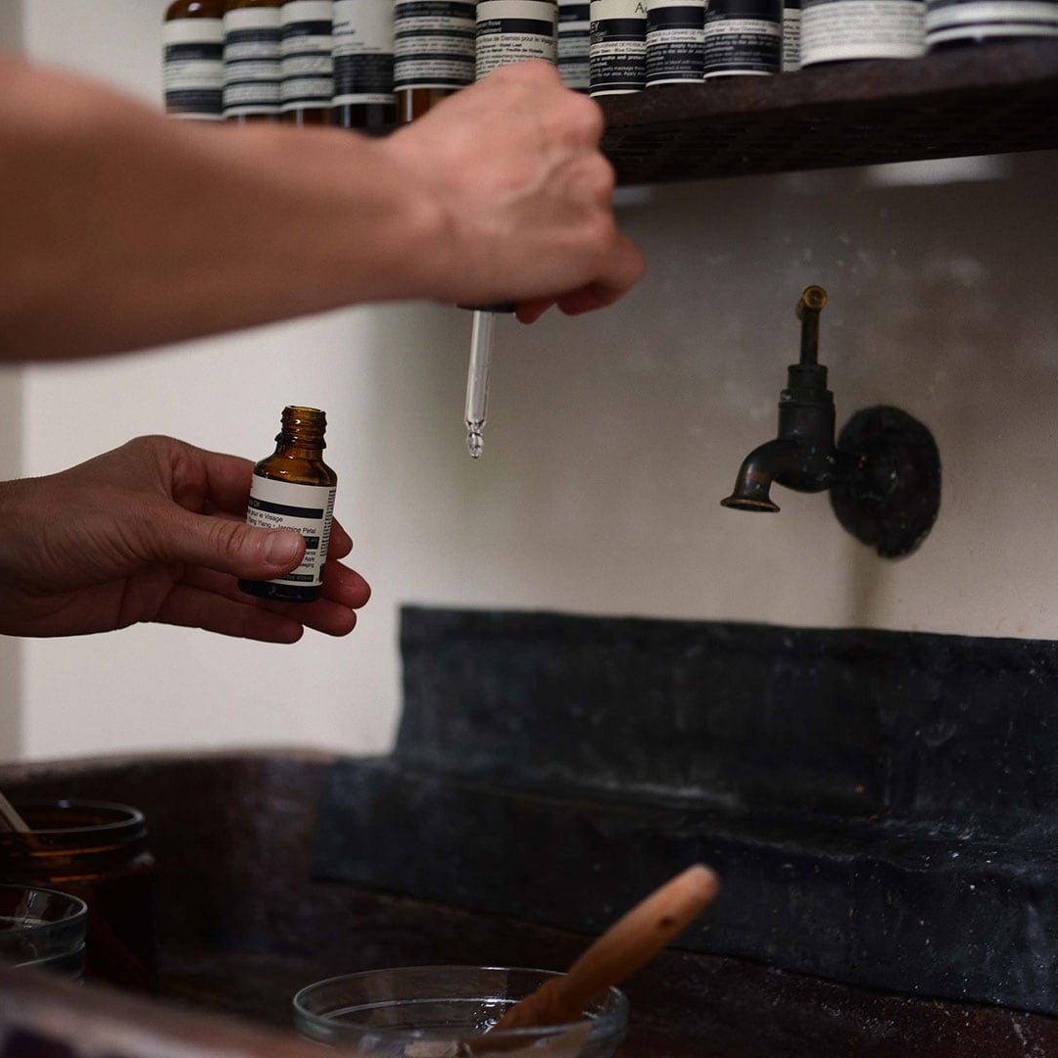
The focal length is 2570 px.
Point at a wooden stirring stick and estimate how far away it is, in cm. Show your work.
Location: (617, 951)
Edge pixels: (463, 1041), (713, 876)
Span in the image = √((713 − 463)² + (1041 − 876)²) = 300 px
Physical span ≈ 11.3 cm
Distance = focal length × physical span ÷ span in the image = 2570 × 11.3 ÷ 300 = 96.8 cm
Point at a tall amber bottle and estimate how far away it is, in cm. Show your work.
Location: (296, 504)
Edge pixels: (290, 601), (300, 408)
Span in the image = √((300 − 290)² + (601 − 408)²) = 193 px
Physical span ≈ 8.5 cm
Distance = focal length × physical span ÷ span in the image = 2570 × 8.5 ÷ 193 = 113.2 cm
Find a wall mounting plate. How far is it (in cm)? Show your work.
Location: (890, 480)
Edge pixels: (887, 406), (892, 557)
Span in the image = √((892 − 887)² + (557 − 406)²) = 151 px
Physical span ≈ 7.3 cm
Distance = focal length × physical span ÷ span in the image = 2570 × 7.3 ÷ 151 = 124.2 cm
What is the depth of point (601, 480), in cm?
134.6
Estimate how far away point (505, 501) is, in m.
1.39
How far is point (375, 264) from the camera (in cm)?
87.7
